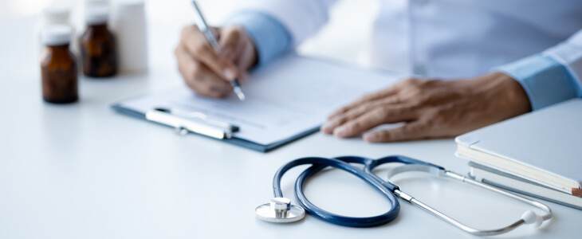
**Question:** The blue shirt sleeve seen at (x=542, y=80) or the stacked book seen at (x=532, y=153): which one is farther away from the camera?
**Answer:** blue shirt sleeve

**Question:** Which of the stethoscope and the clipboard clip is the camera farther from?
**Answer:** clipboard clip

